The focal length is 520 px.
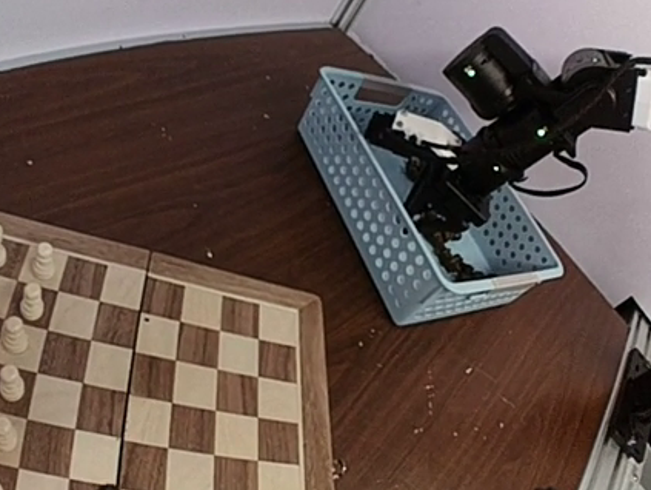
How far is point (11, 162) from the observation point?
38.5 cm

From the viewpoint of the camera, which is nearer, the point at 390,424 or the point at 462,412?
the point at 390,424

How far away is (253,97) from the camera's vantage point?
1.967ft

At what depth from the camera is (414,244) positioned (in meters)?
0.446

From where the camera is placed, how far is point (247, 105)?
0.585m

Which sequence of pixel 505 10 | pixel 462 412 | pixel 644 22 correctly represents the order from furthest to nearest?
pixel 505 10 > pixel 644 22 > pixel 462 412

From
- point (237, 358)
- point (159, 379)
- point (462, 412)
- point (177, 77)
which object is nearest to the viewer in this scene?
point (159, 379)

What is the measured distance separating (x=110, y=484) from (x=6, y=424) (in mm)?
69

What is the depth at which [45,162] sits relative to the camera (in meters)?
0.401

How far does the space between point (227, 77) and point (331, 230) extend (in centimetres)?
24.2

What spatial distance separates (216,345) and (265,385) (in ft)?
0.145

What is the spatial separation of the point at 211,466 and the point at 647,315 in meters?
0.767

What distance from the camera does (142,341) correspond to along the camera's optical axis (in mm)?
325

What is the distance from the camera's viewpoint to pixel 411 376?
45.3 cm

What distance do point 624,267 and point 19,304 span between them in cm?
82.9

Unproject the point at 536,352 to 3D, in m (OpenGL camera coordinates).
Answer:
(0.245, -0.124, -0.561)

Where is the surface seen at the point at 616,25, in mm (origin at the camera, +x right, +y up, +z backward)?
(429, 325, -638)

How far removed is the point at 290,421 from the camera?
1.123 feet

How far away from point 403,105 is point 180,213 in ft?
1.114

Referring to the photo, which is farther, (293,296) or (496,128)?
(496,128)

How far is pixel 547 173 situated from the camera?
0.791 m

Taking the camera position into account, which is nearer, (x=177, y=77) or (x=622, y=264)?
(x=177, y=77)

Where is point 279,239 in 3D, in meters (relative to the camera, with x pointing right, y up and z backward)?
(-0.043, 0.005, -0.479)
